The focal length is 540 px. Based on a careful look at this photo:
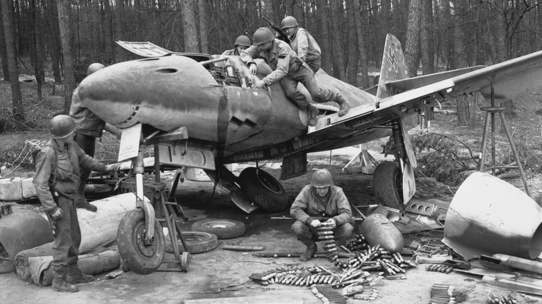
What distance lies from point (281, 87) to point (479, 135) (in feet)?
39.4

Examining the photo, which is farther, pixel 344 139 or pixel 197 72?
pixel 344 139

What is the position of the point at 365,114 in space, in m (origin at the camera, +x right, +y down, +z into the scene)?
(1.53, -0.62, 8.74)

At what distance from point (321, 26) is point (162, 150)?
22.9 metres

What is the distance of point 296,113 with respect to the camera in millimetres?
9062

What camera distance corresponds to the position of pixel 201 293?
19.7ft

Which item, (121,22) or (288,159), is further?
(121,22)

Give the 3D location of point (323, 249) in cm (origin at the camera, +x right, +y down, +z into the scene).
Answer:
(75, 140, 768)

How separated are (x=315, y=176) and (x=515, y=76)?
414 cm

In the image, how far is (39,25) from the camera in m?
40.9

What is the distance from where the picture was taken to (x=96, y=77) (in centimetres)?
654

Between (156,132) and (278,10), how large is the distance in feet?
65.4

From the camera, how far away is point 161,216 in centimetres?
717

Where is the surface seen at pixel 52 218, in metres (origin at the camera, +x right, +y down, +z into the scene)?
(-2.46, 0.75, 6.05)

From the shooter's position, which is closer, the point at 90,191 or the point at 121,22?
the point at 90,191

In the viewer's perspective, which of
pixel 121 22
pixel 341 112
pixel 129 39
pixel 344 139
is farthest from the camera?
pixel 129 39

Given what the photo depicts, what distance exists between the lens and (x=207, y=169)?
825 cm

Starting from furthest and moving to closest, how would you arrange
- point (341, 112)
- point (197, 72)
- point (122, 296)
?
point (341, 112), point (197, 72), point (122, 296)

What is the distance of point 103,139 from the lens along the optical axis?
18.0 metres

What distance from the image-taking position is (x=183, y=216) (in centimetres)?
981

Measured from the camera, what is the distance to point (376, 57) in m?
41.7

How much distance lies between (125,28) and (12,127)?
56.5 ft

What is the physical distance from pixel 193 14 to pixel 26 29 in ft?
106
